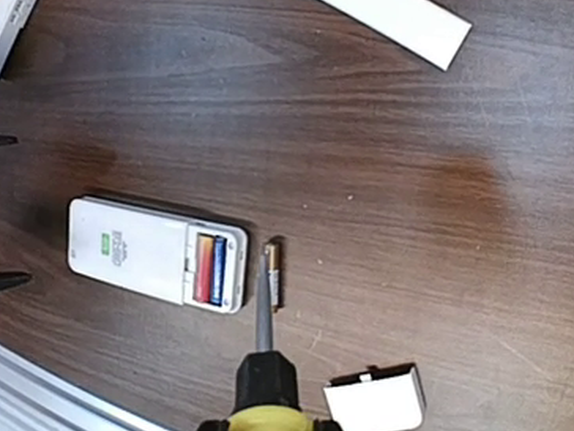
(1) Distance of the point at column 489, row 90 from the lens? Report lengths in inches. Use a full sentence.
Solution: The estimated depth of the point at column 489, row 90 from the camera is 10.4 inches.
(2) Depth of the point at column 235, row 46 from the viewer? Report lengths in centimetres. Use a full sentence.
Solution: The point at column 235, row 46 lies at roughly 31.6 centimetres from the camera.
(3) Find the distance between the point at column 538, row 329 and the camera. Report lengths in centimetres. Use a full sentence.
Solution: From the viewpoint of this photo, the point at column 538, row 329 is 26.9 centimetres away.
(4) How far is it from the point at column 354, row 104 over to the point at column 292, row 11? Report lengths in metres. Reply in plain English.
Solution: Straight-line distance, the point at column 354, row 104 to the point at column 292, row 11: 0.067 metres.
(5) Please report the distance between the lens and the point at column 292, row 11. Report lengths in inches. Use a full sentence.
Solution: In this image, the depth of the point at column 292, row 11 is roughly 11.8 inches.
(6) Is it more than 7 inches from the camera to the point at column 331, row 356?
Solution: Yes.
